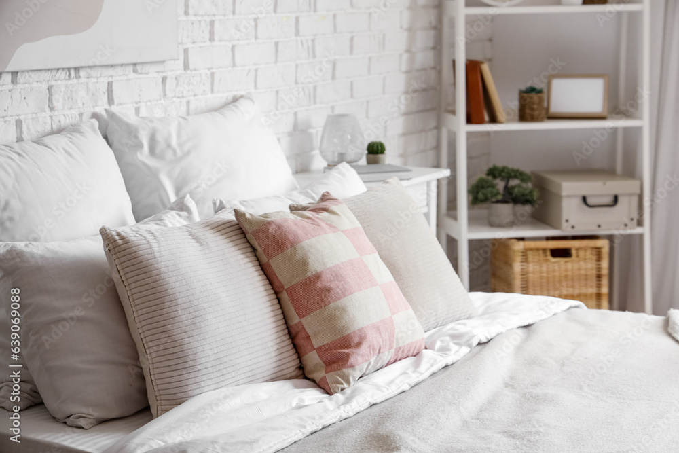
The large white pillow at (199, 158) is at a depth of 3.0m.
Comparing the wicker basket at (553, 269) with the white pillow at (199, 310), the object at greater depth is the wicker basket.
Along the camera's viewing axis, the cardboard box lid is 4.0m out.
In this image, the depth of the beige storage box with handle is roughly 4.0m.
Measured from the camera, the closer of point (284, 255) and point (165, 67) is point (284, 255).
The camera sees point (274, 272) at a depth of 2.6m.
